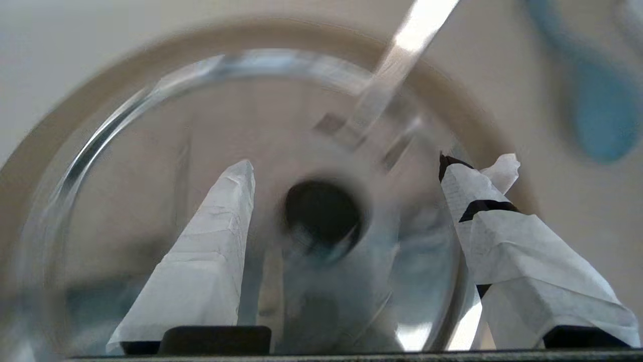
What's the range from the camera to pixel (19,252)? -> about 16.5 cm
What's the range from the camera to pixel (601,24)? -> about 23.9 cm
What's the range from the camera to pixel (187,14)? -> about 23.5 cm
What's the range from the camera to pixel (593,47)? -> about 23.3 cm
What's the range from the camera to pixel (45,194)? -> about 17.9 cm
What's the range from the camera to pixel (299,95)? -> about 21.5 cm
